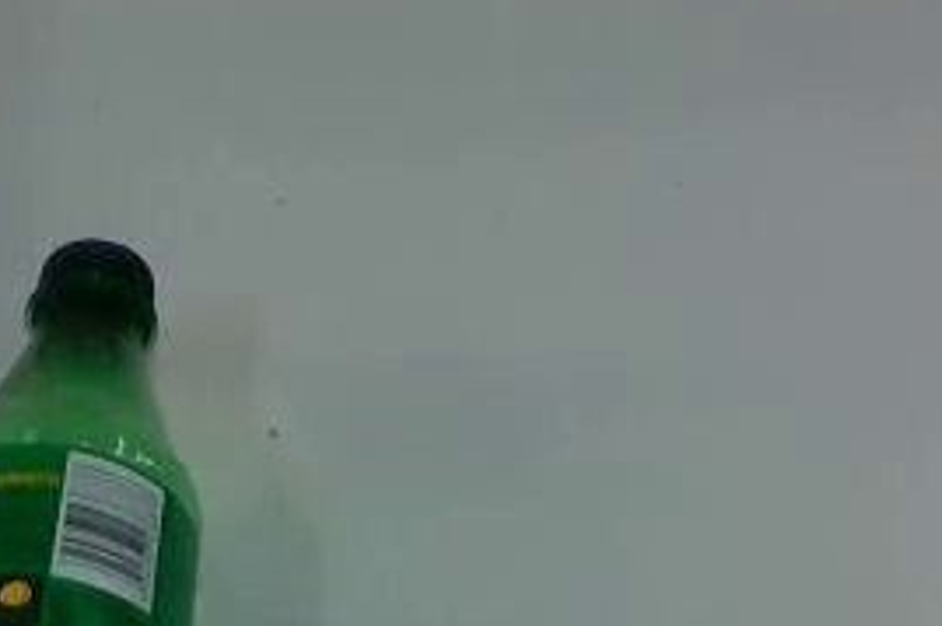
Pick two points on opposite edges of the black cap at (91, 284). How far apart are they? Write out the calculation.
Actual size ≈ 2.7 cm
Edges: (41, 277), (151, 294)
Size in pixels = sqrt((151 - 41)^2 + (294 - 277)^2) = 111 px
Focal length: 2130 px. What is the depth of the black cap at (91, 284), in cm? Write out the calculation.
Distance = focal length * actual size / size in pixels = 2130 * 2.7 / 111 = 51.8 cm
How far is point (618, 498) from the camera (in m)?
0.52
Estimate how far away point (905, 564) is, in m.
0.50
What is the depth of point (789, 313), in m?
0.56
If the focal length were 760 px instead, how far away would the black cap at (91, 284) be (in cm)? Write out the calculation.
Distance = focal length * actual size / size in pixels = 760 * 2.7 / 111 = 18.5 cm
